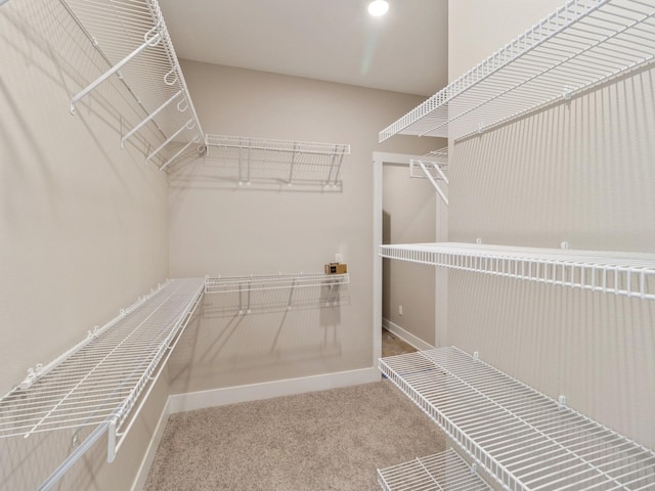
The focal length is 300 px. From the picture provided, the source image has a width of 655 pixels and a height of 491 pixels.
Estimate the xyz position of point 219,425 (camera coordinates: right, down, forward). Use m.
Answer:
(-0.73, 1.21, 2.04)

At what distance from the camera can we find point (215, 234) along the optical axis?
7.40 ft

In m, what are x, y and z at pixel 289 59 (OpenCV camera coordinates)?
(-0.27, -1.30, 2.14)

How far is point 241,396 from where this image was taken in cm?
231

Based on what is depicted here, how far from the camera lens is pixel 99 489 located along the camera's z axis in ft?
3.57

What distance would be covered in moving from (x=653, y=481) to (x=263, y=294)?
6.90 feet

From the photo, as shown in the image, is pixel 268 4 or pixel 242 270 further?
pixel 242 270

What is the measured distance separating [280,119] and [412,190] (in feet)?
5.98

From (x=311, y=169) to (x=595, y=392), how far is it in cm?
211

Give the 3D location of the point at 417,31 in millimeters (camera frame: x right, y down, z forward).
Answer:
(543, -1300, 1845)

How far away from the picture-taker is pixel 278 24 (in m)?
1.77

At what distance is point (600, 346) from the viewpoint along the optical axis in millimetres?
746

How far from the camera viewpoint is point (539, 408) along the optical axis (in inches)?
33.1

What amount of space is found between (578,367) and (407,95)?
8.24 ft

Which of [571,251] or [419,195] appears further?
[419,195]

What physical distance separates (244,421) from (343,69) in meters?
2.62

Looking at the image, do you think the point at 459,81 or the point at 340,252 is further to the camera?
the point at 340,252

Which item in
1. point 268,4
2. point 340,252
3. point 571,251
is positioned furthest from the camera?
point 340,252

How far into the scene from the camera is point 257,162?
91.3 inches

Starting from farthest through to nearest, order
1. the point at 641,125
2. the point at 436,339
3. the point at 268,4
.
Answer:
the point at 436,339, the point at 268,4, the point at 641,125

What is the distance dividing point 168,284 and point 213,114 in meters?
1.26

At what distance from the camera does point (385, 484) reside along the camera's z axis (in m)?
1.14

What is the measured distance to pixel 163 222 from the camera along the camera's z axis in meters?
2.04
